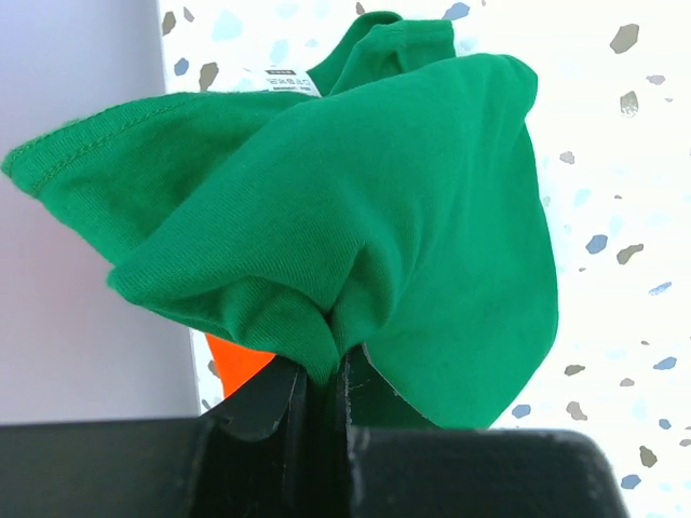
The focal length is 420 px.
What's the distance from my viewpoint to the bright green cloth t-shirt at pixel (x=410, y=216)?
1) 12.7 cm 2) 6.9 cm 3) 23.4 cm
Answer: 1)
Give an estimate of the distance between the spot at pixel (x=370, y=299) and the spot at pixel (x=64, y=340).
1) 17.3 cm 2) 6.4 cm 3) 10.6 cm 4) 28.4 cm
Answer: 4)
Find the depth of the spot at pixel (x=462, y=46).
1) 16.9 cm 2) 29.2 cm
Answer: 2)
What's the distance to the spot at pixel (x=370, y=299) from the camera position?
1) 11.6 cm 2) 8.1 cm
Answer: 1)
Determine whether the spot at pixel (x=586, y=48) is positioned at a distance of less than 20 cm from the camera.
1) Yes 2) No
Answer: 2)
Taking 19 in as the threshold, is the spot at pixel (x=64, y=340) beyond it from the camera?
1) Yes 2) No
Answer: 2)
